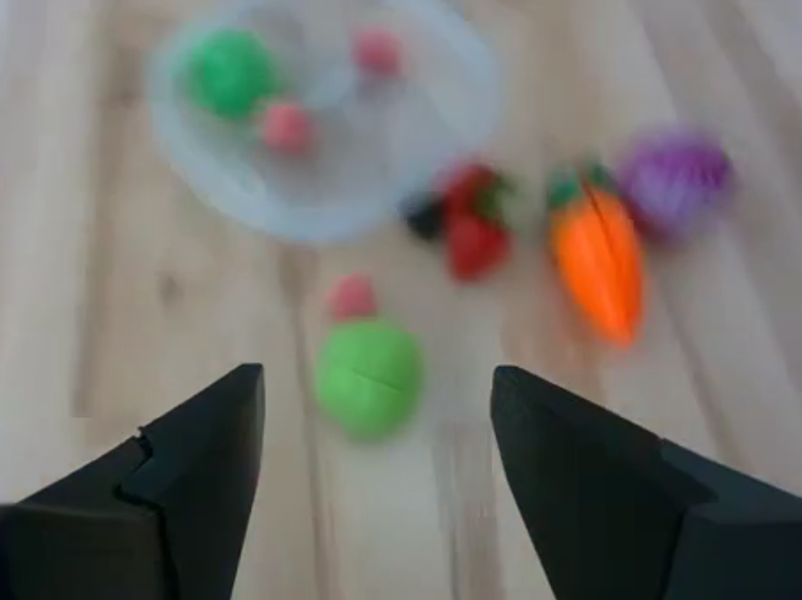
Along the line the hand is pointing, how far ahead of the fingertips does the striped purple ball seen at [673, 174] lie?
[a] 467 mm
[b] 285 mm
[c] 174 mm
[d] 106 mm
c

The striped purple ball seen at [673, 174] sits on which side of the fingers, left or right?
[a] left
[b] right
b

